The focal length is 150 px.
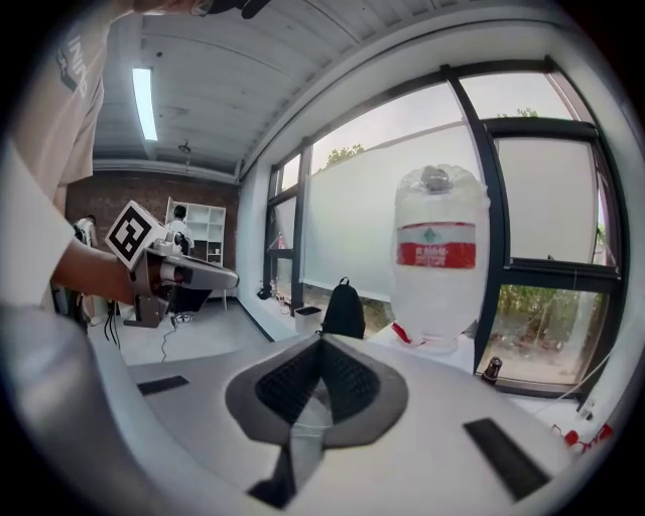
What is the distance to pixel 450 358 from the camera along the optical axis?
280 mm

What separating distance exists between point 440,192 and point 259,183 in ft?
8.519

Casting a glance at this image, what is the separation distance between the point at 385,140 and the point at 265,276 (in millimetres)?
2370

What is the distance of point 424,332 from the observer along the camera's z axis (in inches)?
11.94

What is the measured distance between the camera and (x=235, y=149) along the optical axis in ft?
7.014

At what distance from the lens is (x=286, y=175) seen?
7.237ft

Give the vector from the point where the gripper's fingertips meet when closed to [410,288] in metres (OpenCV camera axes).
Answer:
(0.214, 0.016, 0.225)

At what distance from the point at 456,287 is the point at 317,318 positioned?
1213 mm

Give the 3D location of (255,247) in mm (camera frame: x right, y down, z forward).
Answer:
(-1089, -196, 2293)

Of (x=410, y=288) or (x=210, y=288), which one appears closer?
(x=210, y=288)

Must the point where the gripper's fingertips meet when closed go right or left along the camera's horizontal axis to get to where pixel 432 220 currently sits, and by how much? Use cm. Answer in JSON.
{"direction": "right", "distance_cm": 24.3}

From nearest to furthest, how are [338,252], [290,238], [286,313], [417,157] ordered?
[417,157] < [338,252] < [286,313] < [290,238]

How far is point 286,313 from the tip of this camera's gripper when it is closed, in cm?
173.8

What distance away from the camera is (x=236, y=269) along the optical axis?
2.883 metres

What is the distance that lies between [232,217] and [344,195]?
2629 mm

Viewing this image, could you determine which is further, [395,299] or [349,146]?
[349,146]

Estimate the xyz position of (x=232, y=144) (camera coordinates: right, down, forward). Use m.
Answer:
(-1.561, -1.963, 1.991)

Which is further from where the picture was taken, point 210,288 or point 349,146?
point 349,146

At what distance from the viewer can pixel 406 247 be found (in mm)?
348

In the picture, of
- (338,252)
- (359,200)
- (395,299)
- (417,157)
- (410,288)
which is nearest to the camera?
(410,288)

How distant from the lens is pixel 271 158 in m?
2.134

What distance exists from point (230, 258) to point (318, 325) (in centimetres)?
254.8

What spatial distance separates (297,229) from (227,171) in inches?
97.56

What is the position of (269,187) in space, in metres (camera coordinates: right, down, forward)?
(-0.922, -1.219, 2.358)

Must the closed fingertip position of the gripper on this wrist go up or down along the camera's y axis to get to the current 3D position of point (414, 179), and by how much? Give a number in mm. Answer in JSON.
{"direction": "up", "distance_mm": 251}

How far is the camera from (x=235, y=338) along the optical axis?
5.327ft

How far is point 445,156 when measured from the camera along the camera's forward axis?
70.8 centimetres
